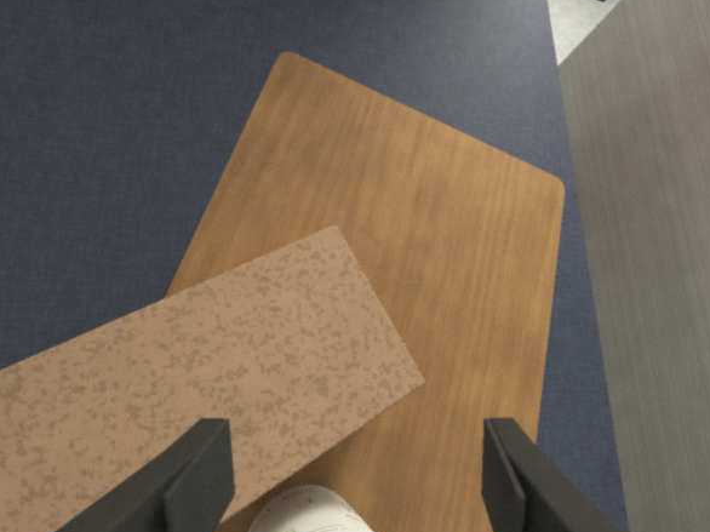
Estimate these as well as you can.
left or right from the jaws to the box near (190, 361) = left
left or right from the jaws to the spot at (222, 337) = left
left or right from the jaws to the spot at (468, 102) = right
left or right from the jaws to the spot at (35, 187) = left
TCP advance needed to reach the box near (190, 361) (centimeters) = 6.3
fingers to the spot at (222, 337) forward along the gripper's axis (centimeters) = 7.1
